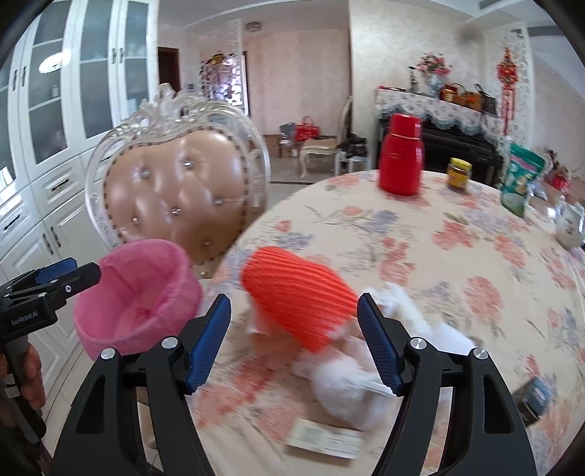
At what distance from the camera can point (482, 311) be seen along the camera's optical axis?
0.25 m

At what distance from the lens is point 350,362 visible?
178 millimetres

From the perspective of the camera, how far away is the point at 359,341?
219 mm

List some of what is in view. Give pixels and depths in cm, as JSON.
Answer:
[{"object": "flask", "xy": [401, 160], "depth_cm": 55.4}]

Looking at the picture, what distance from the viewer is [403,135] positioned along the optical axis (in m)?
0.53

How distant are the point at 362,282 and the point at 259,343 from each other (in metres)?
0.18

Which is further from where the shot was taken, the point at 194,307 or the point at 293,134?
the point at 293,134

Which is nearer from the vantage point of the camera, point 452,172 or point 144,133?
point 144,133

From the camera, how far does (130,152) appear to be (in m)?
0.47

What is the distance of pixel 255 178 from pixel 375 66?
2449 mm

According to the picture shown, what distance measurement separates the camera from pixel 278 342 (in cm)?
25.4

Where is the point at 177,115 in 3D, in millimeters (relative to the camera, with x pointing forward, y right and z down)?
(492, -311, -331)

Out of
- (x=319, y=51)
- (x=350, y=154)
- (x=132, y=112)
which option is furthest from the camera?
(x=319, y=51)

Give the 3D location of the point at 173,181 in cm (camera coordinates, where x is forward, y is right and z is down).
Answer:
(50.7, -30.1, -14.3)

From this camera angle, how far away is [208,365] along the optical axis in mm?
75

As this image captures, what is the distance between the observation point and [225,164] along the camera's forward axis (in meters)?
0.55

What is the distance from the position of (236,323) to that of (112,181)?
51.4 centimetres

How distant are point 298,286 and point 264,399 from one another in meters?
0.13
